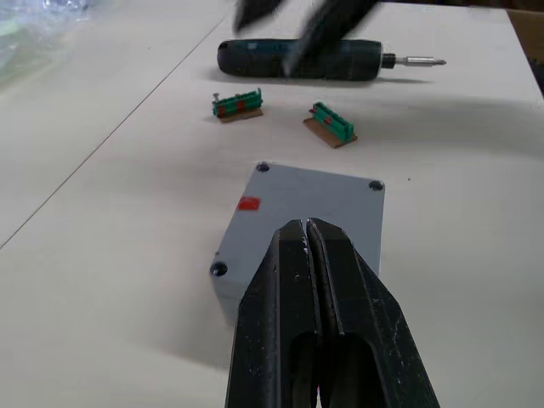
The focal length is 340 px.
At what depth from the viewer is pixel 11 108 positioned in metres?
0.31

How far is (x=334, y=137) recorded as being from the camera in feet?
0.95

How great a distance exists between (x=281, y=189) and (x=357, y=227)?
0.04 meters

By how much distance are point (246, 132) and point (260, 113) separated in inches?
1.18

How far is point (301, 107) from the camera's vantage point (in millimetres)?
322

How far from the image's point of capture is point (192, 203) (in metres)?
0.24

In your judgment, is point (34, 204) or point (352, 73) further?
point (352, 73)

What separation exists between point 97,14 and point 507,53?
54.8cm

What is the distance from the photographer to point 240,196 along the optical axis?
0.24 metres

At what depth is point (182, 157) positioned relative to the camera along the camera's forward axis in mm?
272

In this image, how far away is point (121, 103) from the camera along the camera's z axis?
0.32m

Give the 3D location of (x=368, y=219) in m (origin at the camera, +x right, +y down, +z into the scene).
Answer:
(0.046, 0.008, 0.163)

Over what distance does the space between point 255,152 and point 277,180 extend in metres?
0.10

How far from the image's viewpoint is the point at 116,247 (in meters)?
0.21

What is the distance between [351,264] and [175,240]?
0.540ft

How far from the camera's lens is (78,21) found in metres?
0.45

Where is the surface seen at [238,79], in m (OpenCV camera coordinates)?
(-0.039, -0.133, 0.353)

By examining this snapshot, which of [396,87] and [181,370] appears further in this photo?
[396,87]

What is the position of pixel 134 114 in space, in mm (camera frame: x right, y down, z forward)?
(-133, -85, 312)

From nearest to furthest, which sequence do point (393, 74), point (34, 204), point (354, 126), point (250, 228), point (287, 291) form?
point (287, 291) < point (250, 228) < point (34, 204) < point (354, 126) < point (393, 74)

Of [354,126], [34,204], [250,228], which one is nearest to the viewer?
[250,228]

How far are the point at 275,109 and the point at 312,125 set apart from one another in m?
0.04
